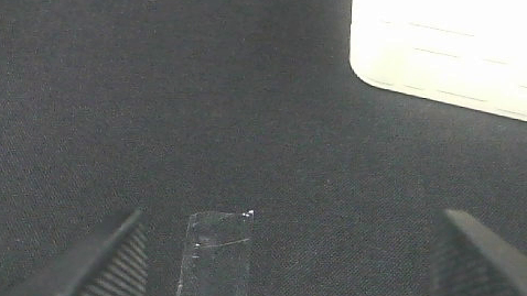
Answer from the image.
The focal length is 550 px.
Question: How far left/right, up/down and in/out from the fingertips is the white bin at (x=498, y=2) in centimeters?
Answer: Right: 13.7 cm; up: 1.0 cm; forward: 24.5 cm

